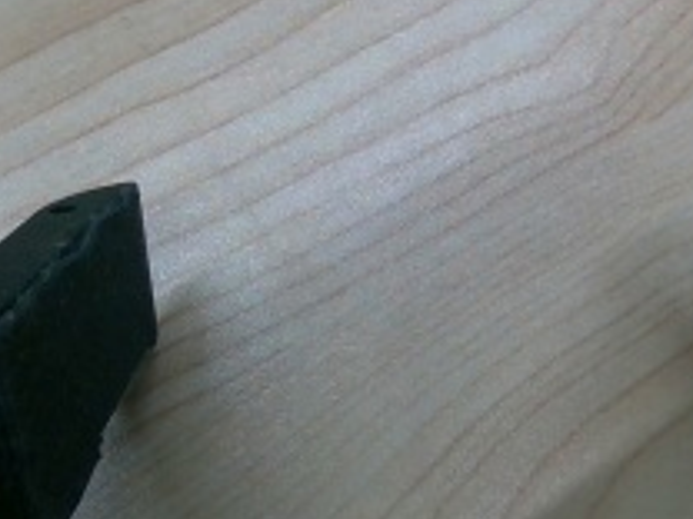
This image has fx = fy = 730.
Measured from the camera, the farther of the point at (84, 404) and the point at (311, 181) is the point at (311, 181).
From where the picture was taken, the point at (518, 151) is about 11.6cm away.
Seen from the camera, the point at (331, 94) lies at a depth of 12.2cm.
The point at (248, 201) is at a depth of 11.5cm.
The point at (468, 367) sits 10.3cm from the camera.
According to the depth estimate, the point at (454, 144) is 11.7cm from the camera.
